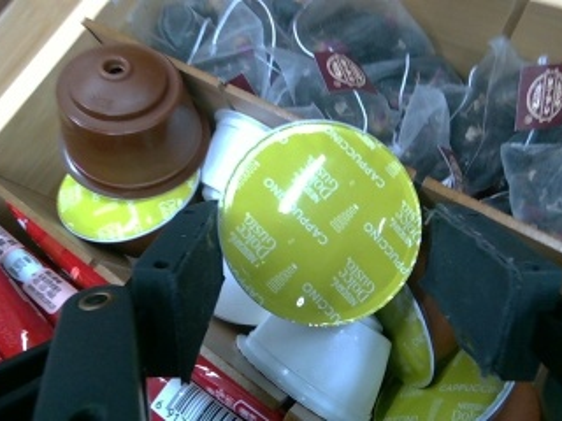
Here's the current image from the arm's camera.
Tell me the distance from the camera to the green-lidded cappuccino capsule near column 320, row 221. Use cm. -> about 8.5 centimetres
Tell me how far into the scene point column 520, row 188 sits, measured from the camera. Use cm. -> about 12.1 centimetres
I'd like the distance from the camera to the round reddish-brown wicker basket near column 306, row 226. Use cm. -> round reddish-brown wicker basket not visible
